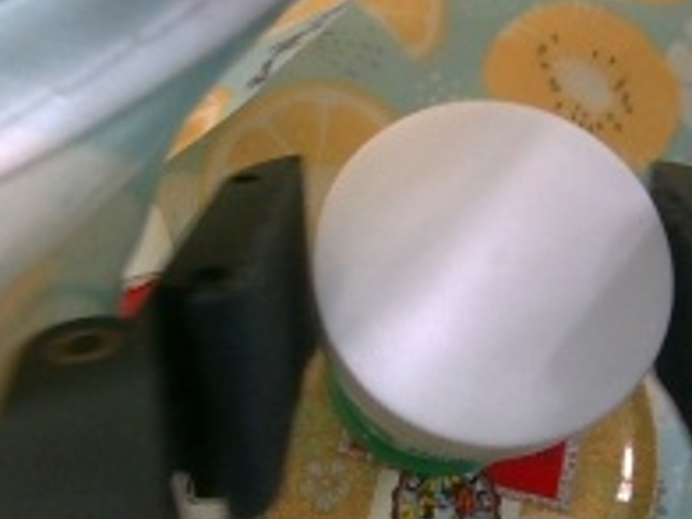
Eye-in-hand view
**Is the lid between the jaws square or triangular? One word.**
Round

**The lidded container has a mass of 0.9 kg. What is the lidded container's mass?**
0.9 kg

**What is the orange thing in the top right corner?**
A printed kiwi slice

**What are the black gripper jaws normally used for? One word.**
Grasping

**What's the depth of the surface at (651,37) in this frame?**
About 18.7 centimeters.

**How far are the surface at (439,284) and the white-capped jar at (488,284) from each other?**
About 0.5 centimeters.

